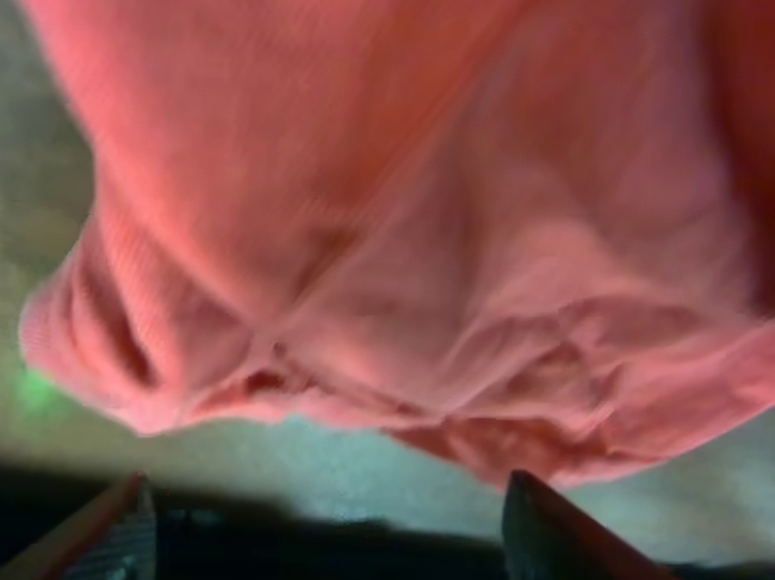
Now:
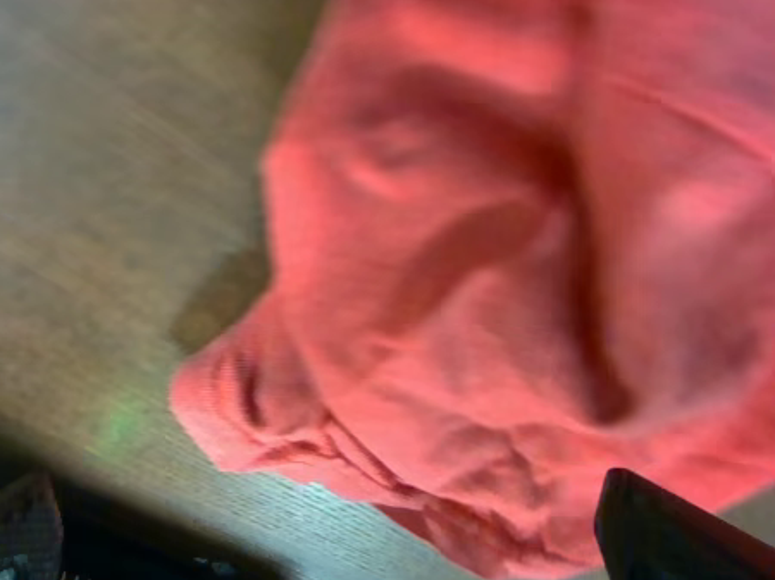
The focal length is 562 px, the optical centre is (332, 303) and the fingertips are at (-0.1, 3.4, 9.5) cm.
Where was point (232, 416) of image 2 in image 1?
[114, 372]
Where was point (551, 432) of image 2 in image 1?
[615, 307]
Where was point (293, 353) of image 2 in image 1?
[173, 266]
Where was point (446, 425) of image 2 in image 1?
[464, 330]
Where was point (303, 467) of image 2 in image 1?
[267, 405]
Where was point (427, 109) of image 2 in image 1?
out of view
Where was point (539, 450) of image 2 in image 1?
[599, 333]
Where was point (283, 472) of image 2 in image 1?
[242, 413]
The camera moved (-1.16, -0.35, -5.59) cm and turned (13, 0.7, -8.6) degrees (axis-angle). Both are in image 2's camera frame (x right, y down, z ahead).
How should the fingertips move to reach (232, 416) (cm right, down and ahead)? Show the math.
Same point in image 1: (114, 372)
Lens distortion: small
Corrected for the turn = (114, 372) rotated by (-13, -0.7, 8.6) degrees = (77, 471)
Disparity in x = 77 − 232 = -155 px
Pixels from centre = 77 − 332 = -255 px
Depth = (focal length × move right − pixels from centre × move ahead) ÷ disparity = (562 × (-1.16) − (-255) × (-5.59)) ÷ (-155) = (-651.92 − 1425.45) ÷ (-155) = -2077.37 ÷ (-155) = 13.4 cm
Right of the camera = (x − centre x) × depth ÷ focal length = (232 − 332) × 13.4 ÷ 562 = -2.4 cm
Down from the camera = (y − centre y) × depth ÷ focal length = (416 − 303) × 13.4 ÷ 562 = 2.7 cm
From the fingertips = (right, down, depth) − fingertips = (-2.4, 2.7, 13.4) − (-0.1, 3.4, 9.5) = (-2.3, -0.7, 3.9) cm
Between the fingers? no
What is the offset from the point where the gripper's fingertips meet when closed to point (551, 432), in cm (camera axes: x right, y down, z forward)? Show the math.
Same point in image 1: (615, 307)
Lens distortion: small
Corrected for the turn = (615, 307) rotated by (-13, -0.7, 8.6) degrees = (603, 480)
Disparity in x = 603 − 551 = 52 px
Pixels from centre = 603 − 332 = 271 px
Depth = (focal length × move right − pixels from centre × move ahead) ÷ disparity = (562 × (-1.16) − 271 × (-5.59)) ÷ 52 = (-651.92 − (-1514.89)) ÷ 52 = 862.97 ÷ 52 = 16.6 cm
Right of the camera = (x − centre x) × depth ÷ focal length = (551 − 332) × 16.6 ÷ 562 = 6.5 cm
Down from the camera = (y − centre y) × depth ÷ focal length = (432 − 303) × 16.6 ÷ 562 = 3.8 cm
From the fingertips = (right, down, depth) − fingertips = (6.5, 3.8, 16.6) − (-0.1, 3.4, 9.5) = (6.6, 0.4, 7.1) cm
Between the fingers? no
